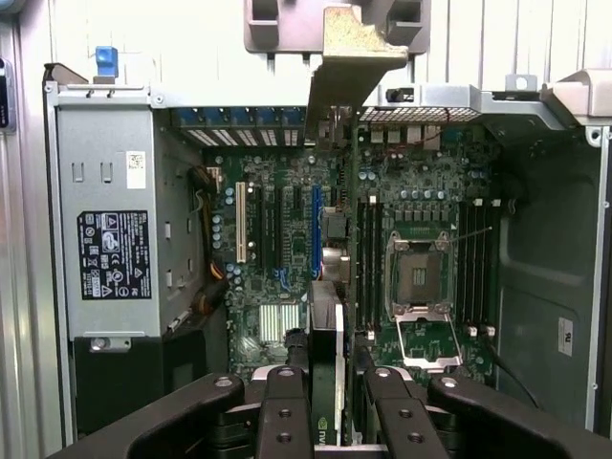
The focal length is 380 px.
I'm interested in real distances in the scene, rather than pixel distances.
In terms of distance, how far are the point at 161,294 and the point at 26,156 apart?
284 mm

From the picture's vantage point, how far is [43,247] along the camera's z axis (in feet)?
1.395

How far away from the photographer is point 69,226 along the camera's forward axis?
26.3 cm

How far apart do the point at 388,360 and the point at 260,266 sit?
181 millimetres

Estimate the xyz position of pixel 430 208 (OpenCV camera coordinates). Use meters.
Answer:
(0.139, -0.028, 0.417)

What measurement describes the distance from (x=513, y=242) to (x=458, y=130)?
134mm

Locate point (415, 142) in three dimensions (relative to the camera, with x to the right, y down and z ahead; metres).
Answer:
(0.114, -0.094, 0.386)

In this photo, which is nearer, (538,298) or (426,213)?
(538,298)

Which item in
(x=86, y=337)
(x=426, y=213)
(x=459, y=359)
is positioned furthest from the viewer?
(x=426, y=213)

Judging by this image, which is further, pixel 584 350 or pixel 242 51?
pixel 242 51

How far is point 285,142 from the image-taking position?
380 millimetres

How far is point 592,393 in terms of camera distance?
28.6 cm

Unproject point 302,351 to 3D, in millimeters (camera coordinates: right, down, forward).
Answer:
(-1, 41, 131)

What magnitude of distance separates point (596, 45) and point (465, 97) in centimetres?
30.2

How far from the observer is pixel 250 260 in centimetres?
41.4

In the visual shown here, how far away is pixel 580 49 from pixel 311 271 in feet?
1.317

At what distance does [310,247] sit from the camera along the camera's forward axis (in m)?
0.416

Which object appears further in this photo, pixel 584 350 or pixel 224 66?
pixel 224 66

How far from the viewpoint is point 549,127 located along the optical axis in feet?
0.926

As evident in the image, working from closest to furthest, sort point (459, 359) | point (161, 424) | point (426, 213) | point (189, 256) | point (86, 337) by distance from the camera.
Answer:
1. point (161, 424)
2. point (86, 337)
3. point (189, 256)
4. point (459, 359)
5. point (426, 213)

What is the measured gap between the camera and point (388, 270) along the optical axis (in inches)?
16.53

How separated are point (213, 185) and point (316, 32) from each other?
213 mm

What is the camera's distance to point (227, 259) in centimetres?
41.1
